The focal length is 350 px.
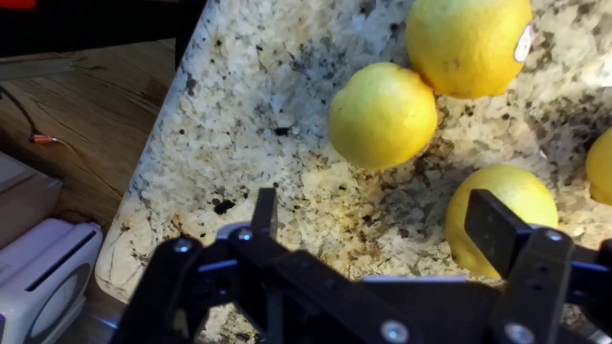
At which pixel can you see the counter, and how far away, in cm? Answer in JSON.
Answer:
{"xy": [229, 96], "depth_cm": 24.6}

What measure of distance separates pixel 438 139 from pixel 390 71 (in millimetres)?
74

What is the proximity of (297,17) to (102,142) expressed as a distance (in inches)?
51.79

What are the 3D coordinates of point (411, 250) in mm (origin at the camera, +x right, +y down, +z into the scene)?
(86, 64, 290)

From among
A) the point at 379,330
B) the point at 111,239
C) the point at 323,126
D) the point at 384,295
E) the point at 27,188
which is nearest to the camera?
the point at 379,330

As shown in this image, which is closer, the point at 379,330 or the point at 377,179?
the point at 379,330

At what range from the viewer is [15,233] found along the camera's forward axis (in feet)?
4.149

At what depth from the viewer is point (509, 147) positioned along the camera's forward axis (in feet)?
0.783

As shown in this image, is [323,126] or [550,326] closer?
[550,326]

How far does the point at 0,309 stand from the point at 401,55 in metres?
1.354

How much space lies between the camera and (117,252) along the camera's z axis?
30.9 centimetres

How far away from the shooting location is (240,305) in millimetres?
116

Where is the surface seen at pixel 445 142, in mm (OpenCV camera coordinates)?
(95, -21, 243)

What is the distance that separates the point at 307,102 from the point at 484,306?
0.603 feet

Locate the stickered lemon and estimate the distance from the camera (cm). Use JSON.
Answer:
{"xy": [468, 48], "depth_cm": 16.9}

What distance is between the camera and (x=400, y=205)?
0.271 m

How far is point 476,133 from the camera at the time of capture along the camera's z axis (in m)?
0.237

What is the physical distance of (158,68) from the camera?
3.896ft

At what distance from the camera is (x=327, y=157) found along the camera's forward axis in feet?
0.858
